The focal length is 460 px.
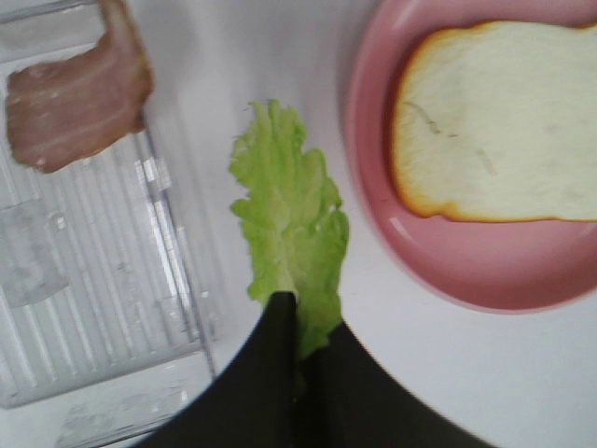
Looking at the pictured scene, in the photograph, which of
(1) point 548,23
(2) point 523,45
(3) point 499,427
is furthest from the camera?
(3) point 499,427

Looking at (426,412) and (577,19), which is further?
(577,19)

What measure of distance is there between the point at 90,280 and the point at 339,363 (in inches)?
8.15

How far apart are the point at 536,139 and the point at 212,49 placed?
175mm

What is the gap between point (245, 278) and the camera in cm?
26.5

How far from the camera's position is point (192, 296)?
0.26 meters

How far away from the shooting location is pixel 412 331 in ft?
0.94

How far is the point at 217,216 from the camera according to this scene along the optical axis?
10.05 inches

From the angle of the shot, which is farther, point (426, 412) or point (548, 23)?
point (548, 23)

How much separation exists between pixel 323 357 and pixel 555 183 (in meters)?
0.22

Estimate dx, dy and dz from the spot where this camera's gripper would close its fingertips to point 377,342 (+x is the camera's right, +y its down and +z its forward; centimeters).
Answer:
(5.0, 5.3, 16.3)

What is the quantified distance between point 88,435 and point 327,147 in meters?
0.19

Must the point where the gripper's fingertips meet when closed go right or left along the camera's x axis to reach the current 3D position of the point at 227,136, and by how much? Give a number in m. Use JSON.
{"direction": "left", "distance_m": 0.037}

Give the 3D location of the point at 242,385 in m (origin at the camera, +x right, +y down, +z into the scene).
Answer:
(-0.009, 0.030, 0.076)

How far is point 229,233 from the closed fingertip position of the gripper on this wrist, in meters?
0.14

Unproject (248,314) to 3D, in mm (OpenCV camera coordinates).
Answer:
(-28, 64, 268)

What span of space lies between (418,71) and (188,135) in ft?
0.40

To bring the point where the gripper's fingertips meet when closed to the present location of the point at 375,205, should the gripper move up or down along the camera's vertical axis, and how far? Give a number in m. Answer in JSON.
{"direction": "up", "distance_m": 0.031}

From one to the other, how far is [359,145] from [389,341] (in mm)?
126

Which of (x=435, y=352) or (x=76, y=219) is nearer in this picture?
(x=76, y=219)

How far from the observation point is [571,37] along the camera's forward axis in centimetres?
23.4

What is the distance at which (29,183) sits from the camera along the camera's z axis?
238mm

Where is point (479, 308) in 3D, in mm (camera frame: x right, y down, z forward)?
(101, 58, 256)

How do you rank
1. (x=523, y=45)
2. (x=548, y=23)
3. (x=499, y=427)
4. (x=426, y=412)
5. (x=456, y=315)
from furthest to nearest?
(x=499, y=427)
(x=456, y=315)
(x=548, y=23)
(x=523, y=45)
(x=426, y=412)

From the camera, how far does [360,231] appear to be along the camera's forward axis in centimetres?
26.8

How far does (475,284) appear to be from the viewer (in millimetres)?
267

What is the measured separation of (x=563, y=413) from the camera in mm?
315
